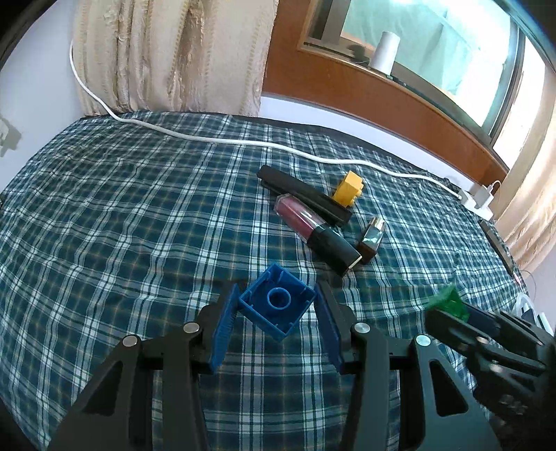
- Answer this for the image: the spot at pixel (184, 253) closer to the camera than the spot at pixel (219, 78)?
A. No
B. Yes
- B
- How far into the scene is the spot at pixel (393, 304), counting from the camera?
A. 16 cm
B. 4 cm
C. 7 cm
D. 2 cm
- A
- Looking at this photo, what's the depth of the spot at pixel (252, 127)?
A. 57 cm
B. 33 cm
- B
- What's the camera depth reading for the spot at pixel (272, 241)?
A. 9 cm
B. 18 cm
- B
